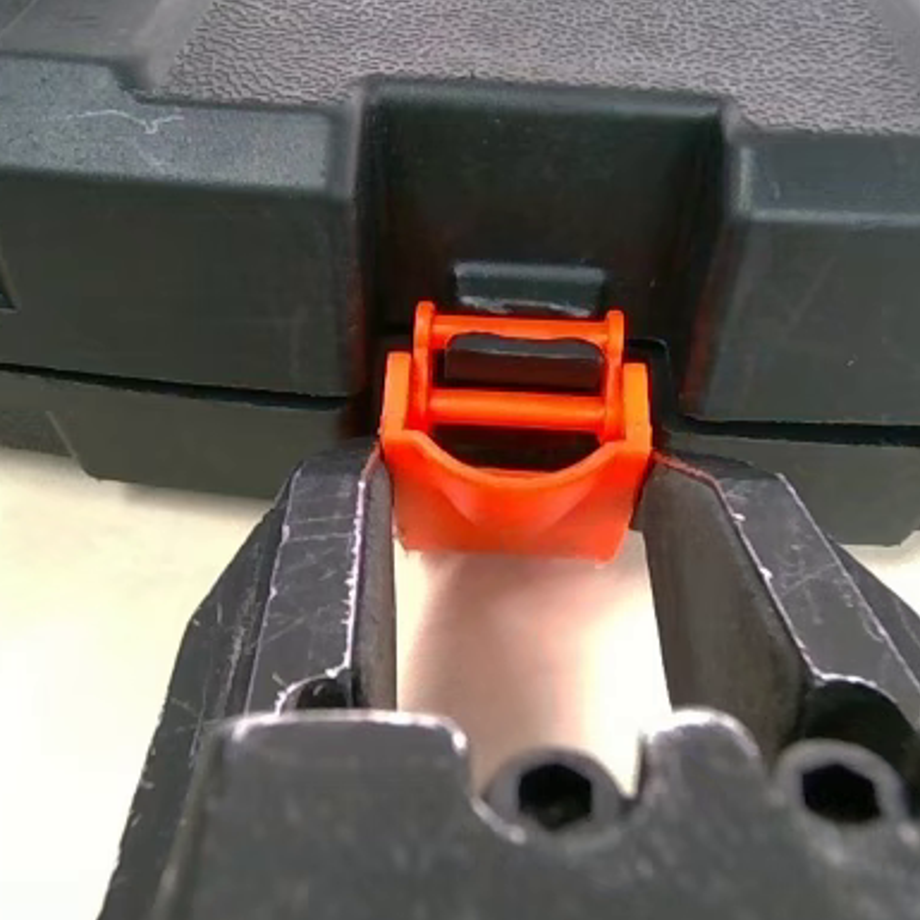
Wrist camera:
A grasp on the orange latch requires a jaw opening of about 2.8 cm.
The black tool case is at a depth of 9.0 cm.
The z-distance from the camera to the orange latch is 10.3 cm.
